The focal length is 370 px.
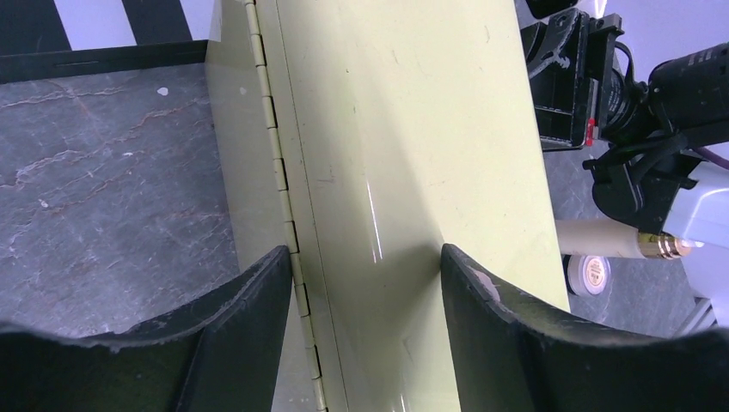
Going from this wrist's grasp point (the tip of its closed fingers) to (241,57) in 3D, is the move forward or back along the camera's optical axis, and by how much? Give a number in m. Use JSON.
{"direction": "forward", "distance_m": 0.031}

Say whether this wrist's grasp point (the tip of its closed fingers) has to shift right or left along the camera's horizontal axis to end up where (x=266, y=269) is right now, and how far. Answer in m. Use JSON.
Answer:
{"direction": "left", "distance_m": 0.030}

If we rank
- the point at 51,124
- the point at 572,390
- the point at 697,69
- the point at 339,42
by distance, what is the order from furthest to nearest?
the point at 697,69 > the point at 51,124 > the point at 339,42 > the point at 572,390

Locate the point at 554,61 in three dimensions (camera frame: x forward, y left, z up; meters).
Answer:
(0.264, -0.131, 0.104)

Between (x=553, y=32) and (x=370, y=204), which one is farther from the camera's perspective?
(x=553, y=32)

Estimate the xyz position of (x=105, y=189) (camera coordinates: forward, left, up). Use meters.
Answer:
(0.261, 0.188, 0.013)

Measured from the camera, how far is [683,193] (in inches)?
11.90

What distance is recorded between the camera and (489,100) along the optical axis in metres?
0.17

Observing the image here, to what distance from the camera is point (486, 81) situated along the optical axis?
6.61 inches

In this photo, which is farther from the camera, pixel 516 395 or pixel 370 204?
pixel 370 204

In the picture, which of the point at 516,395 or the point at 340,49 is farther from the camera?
the point at 340,49

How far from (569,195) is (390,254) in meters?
0.45

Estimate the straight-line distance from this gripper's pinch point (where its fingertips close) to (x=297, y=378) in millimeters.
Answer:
66

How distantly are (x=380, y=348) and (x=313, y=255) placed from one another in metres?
0.04

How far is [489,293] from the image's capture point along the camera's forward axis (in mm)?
93

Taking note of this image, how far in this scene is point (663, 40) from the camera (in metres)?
0.56

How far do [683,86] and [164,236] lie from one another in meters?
0.41

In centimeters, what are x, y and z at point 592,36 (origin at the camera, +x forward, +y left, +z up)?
(26.9, -16.2, 12.5)

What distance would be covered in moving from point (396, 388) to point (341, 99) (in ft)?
0.35

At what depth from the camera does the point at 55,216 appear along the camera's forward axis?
0.25 meters

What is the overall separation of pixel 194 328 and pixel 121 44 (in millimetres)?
250

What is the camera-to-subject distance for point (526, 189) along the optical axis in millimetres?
178

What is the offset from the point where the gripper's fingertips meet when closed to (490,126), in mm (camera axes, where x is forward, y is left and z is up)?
(18, -56, 55)

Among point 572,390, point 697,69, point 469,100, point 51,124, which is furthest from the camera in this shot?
point 697,69

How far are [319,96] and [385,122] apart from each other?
0.085 ft

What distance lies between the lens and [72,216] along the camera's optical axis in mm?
251

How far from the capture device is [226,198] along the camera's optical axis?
0.30 m
